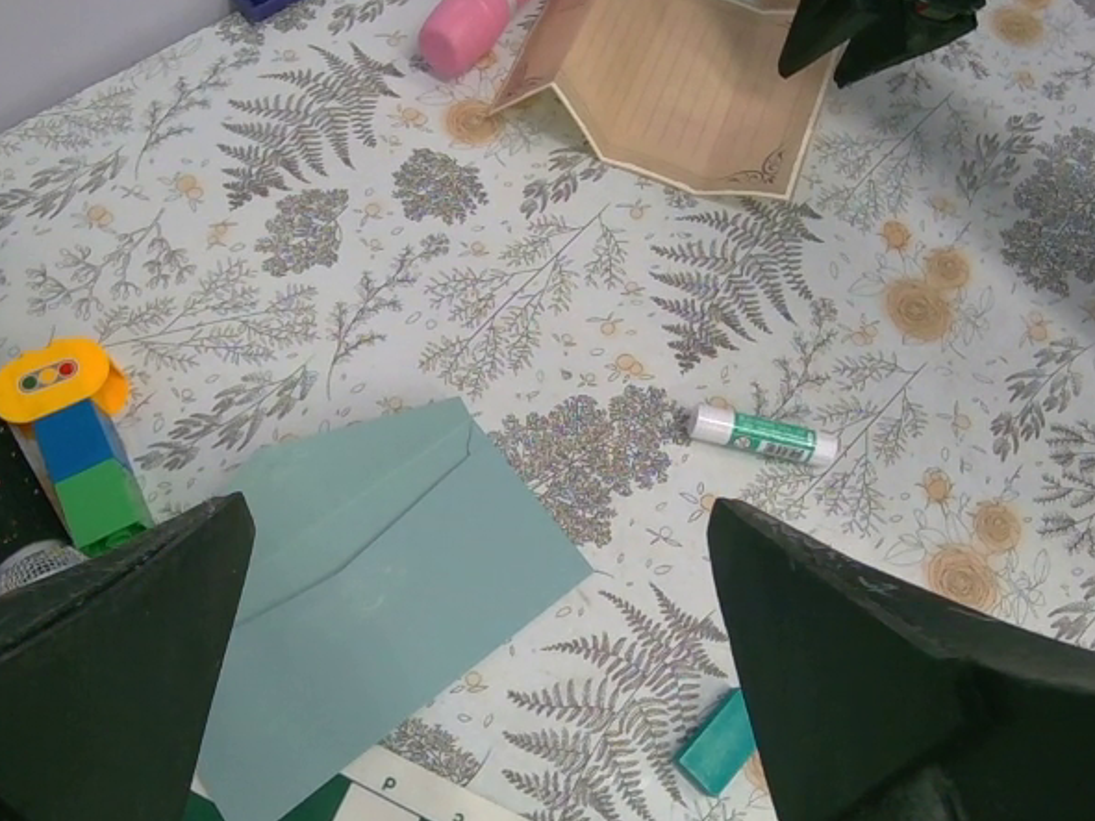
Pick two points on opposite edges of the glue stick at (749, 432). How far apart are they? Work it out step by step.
True size ~ 8.4 cm
Endpoints: (691, 420), (836, 452)
Size in the image = sqrt((836 - 691)**2 + (452 - 420)**2) = 148 px
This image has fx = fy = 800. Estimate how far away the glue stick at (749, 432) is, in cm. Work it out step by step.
Depth = focal length * true size / size in the image = 800 * 8.4 / 148 = 45.4 cm
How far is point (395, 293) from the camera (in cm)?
48.9
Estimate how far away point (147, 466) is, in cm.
44.2
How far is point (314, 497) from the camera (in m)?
0.435
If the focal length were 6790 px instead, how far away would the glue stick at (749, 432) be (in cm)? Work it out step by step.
Depth = focal length * true size / size in the image = 6790 * 8.4 / 148 = 385.4 cm
